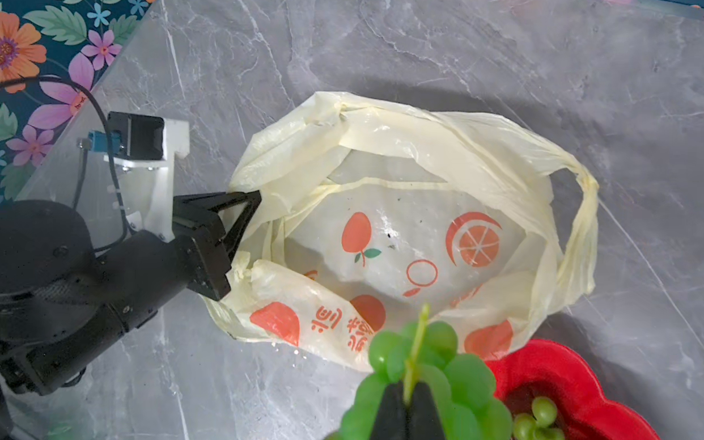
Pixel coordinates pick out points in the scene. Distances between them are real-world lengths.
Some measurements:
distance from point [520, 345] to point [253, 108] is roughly 16.8 inches
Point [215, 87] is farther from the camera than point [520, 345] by 10.7 inches.
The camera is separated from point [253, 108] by 21.0 inches.
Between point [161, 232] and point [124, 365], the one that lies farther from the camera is point [124, 365].
